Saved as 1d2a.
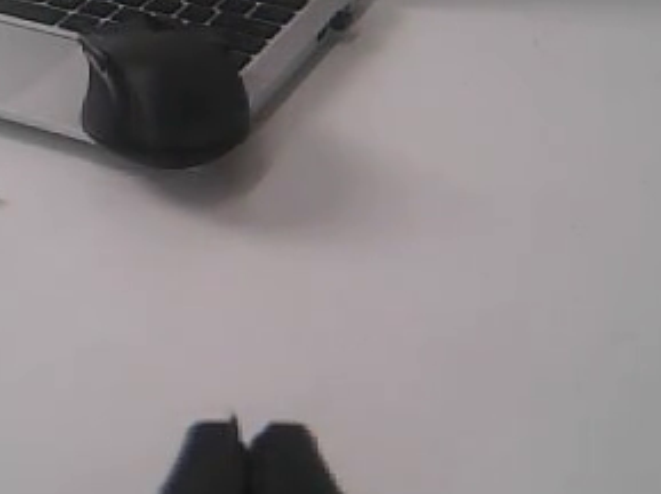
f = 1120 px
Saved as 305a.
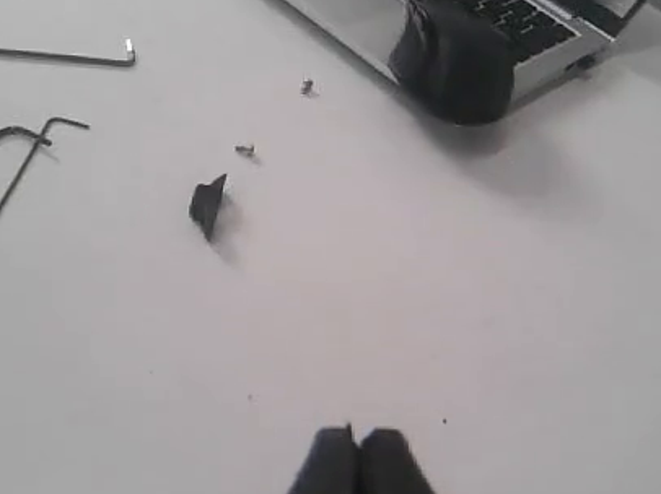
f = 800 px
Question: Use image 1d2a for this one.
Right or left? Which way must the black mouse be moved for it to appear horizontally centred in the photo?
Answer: right

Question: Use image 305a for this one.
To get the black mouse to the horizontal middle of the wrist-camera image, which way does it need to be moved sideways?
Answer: left

